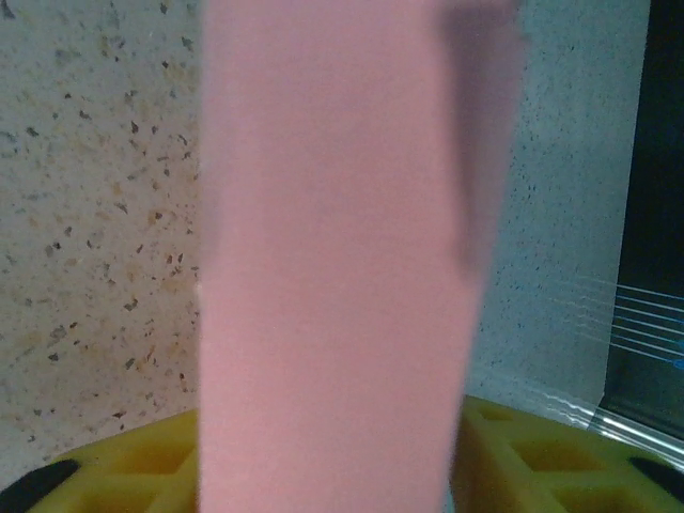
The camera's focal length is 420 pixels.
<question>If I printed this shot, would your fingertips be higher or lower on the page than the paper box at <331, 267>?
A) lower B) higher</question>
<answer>A</answer>
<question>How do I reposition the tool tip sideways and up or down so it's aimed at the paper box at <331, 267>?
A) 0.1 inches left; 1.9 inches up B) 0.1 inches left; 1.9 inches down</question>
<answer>A</answer>
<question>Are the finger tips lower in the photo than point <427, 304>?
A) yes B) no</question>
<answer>A</answer>
